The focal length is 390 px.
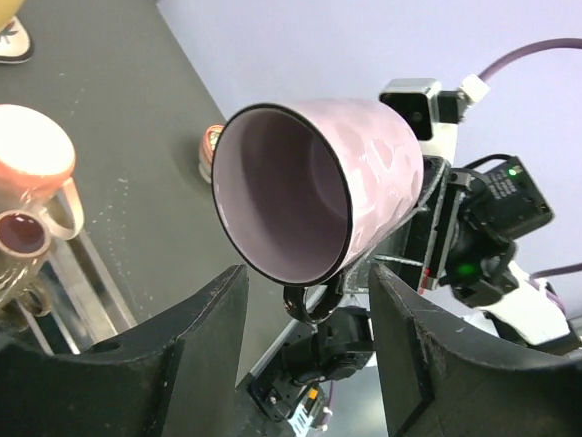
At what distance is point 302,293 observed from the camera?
20.9 centimetres

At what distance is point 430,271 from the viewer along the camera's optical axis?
0.283 metres

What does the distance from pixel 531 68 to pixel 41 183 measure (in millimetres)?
711

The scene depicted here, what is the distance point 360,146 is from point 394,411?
0.105 m

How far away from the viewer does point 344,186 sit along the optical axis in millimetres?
157

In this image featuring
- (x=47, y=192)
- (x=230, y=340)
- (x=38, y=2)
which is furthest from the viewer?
(x=38, y=2)

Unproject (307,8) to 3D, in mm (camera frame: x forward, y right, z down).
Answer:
(743, 32, -400)

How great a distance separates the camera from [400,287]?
114 millimetres

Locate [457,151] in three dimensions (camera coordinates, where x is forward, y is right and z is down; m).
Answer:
(0.709, 0.307, -0.124)

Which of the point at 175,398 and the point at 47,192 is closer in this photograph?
the point at 175,398

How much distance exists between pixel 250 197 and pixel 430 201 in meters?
0.134

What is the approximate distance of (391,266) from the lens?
0.872ft

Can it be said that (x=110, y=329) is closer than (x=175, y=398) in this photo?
No

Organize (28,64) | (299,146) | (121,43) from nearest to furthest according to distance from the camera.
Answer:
(299,146) → (28,64) → (121,43)

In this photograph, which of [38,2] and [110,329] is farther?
[38,2]

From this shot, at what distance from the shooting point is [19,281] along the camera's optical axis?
0.318 m

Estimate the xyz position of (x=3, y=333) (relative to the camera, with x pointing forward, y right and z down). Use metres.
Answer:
(0.342, -0.249, 0.100)

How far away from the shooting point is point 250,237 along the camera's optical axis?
0.213 m

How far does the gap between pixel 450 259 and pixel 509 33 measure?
478mm

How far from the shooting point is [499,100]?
66.0 cm

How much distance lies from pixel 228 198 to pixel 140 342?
0.439ft

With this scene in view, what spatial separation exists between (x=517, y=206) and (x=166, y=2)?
85.2 cm

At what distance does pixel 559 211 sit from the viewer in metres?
0.666
